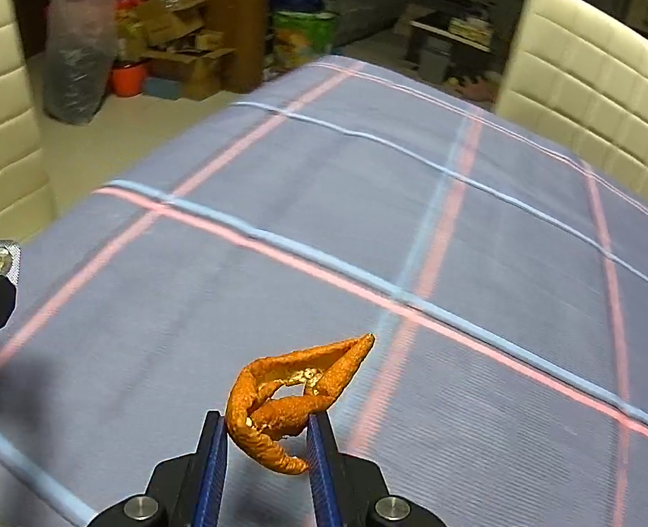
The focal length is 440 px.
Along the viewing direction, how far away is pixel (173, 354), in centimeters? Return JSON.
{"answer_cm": 18.2}
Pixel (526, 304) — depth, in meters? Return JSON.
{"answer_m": 0.250}
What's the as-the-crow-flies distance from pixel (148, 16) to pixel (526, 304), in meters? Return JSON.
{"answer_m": 2.236}
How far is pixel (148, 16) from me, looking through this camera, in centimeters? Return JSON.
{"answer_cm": 180.9}
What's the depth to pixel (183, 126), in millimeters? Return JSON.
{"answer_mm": 1873}
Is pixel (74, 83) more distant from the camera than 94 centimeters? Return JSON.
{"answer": true}
